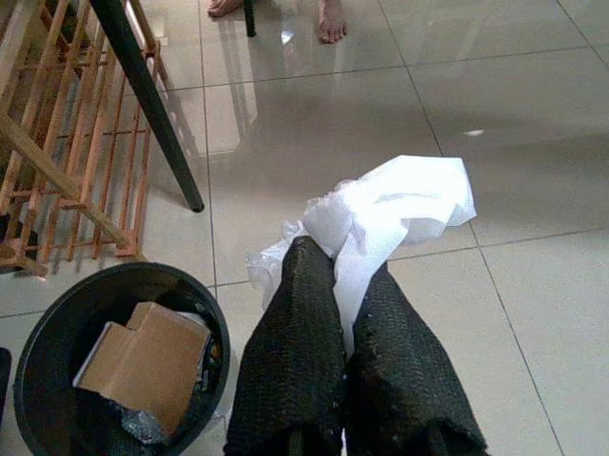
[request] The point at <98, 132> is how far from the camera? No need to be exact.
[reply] 59 cm.
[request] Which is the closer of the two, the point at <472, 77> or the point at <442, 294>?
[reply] The point at <442, 294>.
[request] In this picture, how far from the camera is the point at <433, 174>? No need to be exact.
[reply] 8 cm.
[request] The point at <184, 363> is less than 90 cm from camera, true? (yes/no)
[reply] Yes.
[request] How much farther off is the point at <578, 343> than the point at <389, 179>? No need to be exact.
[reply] 59 cm.
